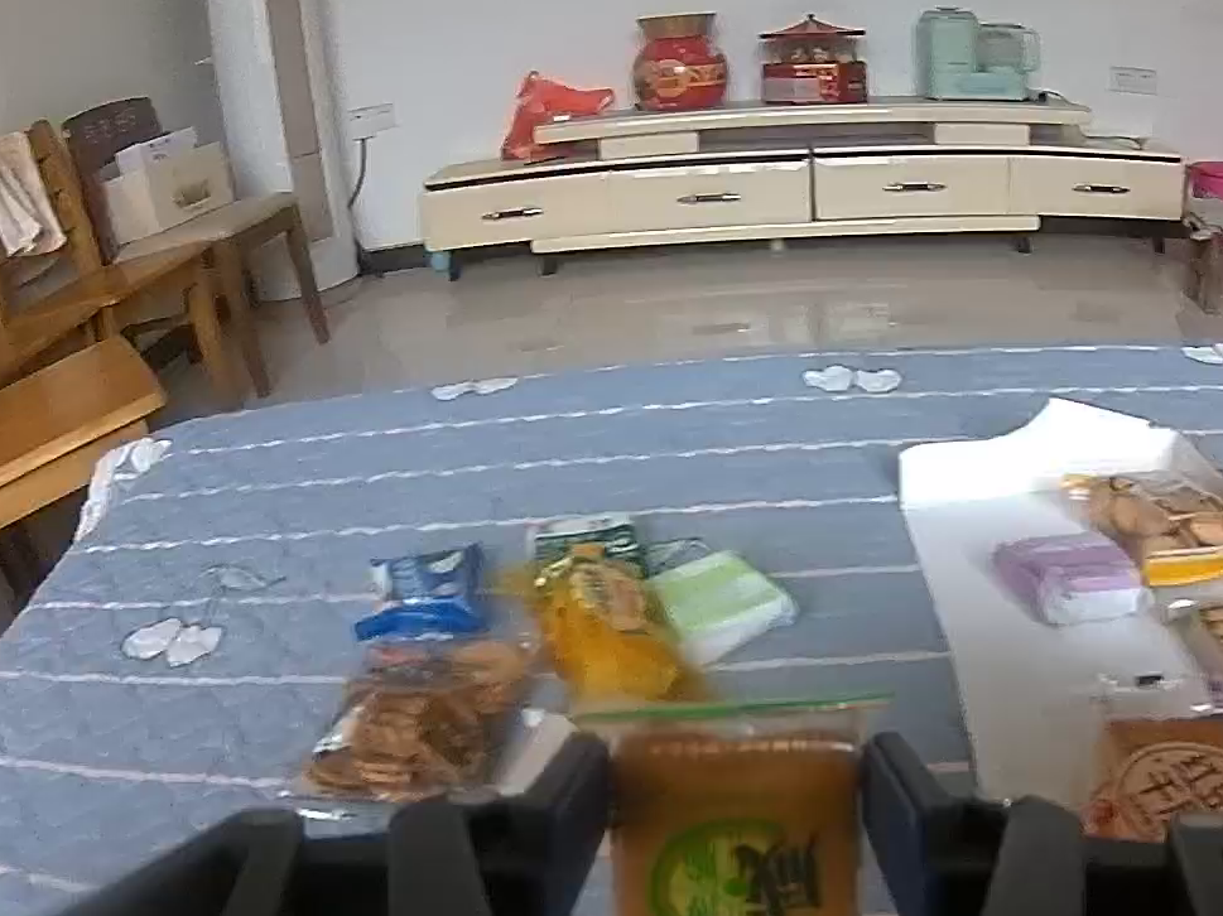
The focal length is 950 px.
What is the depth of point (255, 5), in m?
1.98
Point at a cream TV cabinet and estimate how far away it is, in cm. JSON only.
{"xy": [797, 183], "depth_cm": 239.8}
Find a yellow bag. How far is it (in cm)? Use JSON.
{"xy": [606, 623], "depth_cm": 33.9}
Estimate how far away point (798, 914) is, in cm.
13.2
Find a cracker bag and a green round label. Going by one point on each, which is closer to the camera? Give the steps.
Cracker bag: pixel (424, 719), depth ≈ 31.6 cm
Green round label: pixel (736, 856), depth ≈ 13.2 cm
Comparison: 13.2 < 31.6
Answer: green round label
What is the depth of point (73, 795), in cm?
31.6
